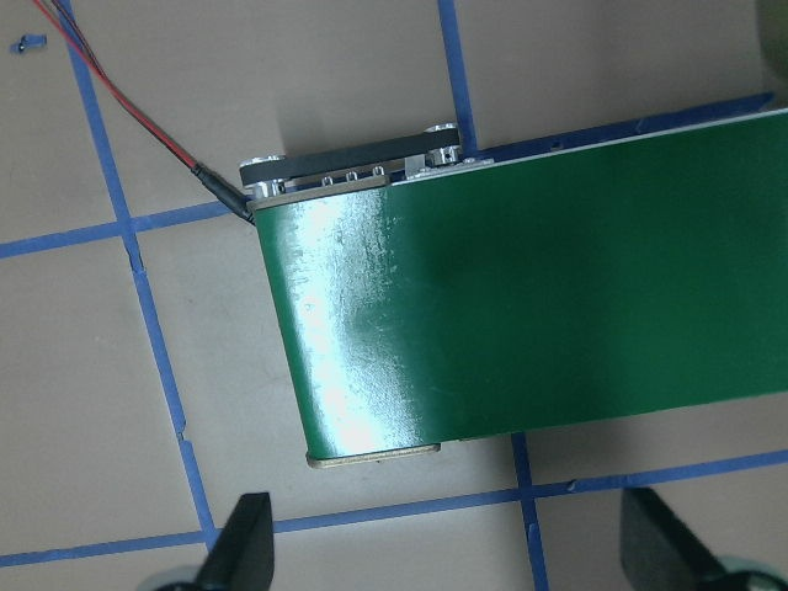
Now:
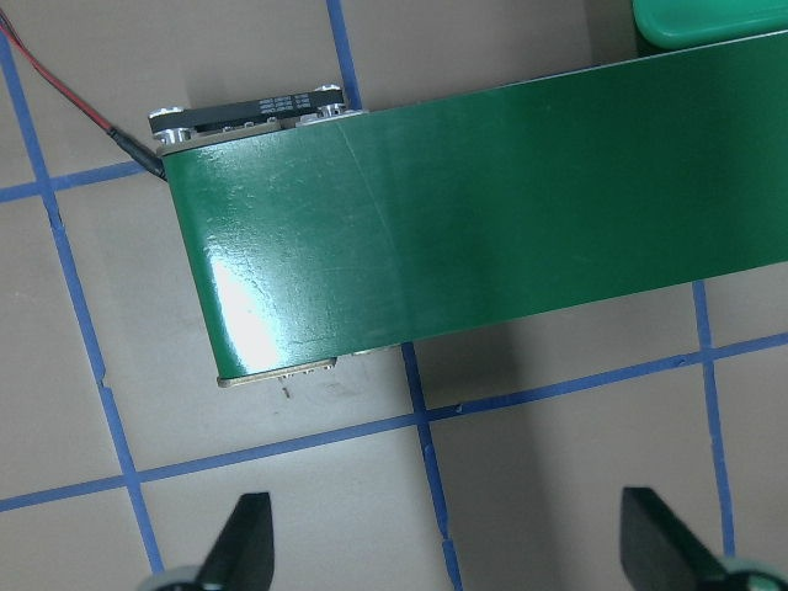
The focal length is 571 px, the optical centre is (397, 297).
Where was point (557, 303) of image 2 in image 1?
[713, 396]
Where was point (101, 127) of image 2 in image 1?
[185, 164]
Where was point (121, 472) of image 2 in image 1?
[199, 527]
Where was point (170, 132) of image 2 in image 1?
[263, 185]
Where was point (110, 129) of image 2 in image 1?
[195, 167]
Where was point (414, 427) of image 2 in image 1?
[517, 503]
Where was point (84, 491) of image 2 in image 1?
[162, 544]
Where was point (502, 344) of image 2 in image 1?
[627, 417]
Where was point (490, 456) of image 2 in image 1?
[604, 540]
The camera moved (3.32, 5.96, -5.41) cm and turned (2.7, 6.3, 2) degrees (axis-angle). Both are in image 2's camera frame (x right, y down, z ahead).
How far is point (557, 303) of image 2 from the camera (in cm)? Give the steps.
In image 1: (713, 396)
Lens distortion: small
With the camera's turn undone = (713, 396) rotated by (-2.7, -6.3, -2) degrees = (641, 408)
Parallax in y = 408 - 303 = 105 px
Pixels from centre = 408 - 297 = 111 px
Depth = (focal length × move down - pixels from centre × move ahead) / parallax = (571 × 5.96 - 111 × (-5.41)) / 105 = (3403.16 - (-600.51)) / 105 = 4003.67 / 105 = 38.1 cm
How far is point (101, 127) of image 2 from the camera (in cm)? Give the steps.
In image 1: (185, 164)
Lens distortion: small
With the camera's turn undone = (185, 164) rotated by (-2.7, -6.3, -2) degrees = (108, 195)
Parallax in y = 195 - 127 = 68 px
Pixels from centre = 195 - 297 = -102 px
Depth = (focal length × move down - pixels from centre × move ahead) / parallax = (571 × 5.96 - (-102) × (-5.41)) / 68 = (3403.16 - 551.82) / 68 = 2851.34 / 68 = 41.9 cm
